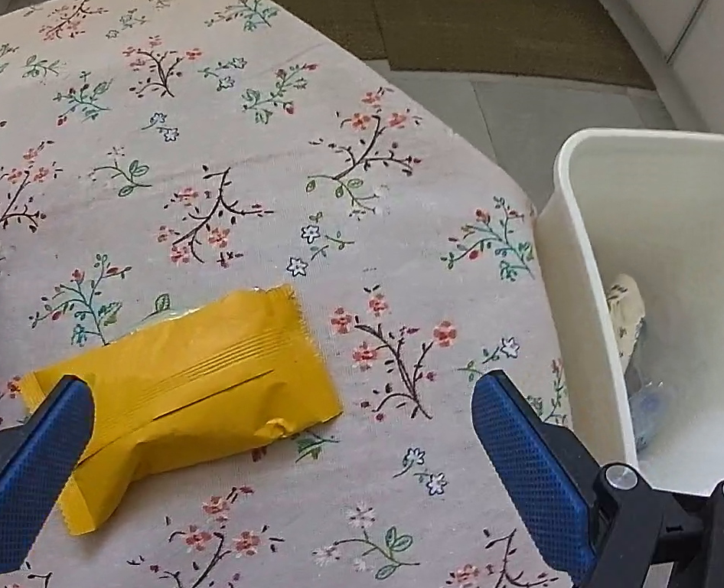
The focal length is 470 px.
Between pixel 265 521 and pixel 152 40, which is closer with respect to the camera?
pixel 265 521

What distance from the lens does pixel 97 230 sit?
0.681 ft

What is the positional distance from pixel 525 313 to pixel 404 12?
63.5cm

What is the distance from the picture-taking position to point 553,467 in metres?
0.079

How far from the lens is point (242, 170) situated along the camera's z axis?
22.7 centimetres

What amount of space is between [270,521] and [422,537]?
0.061m

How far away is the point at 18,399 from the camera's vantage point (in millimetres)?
176

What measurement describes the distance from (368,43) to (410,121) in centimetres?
46.6

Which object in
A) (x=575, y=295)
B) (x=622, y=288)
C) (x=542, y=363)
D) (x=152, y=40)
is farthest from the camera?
(x=622, y=288)

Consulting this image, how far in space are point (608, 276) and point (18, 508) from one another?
0.452 m

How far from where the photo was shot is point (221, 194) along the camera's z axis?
0.221 meters

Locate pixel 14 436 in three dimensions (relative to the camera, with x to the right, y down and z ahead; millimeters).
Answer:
(-65, 30, 70)

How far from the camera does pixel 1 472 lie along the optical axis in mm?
61

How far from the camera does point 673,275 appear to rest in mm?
381

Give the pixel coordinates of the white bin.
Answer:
[699,295]

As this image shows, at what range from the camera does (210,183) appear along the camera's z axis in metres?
0.223

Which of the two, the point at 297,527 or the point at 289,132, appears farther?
the point at 289,132

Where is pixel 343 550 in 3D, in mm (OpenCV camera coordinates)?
(-4, 102, 169)
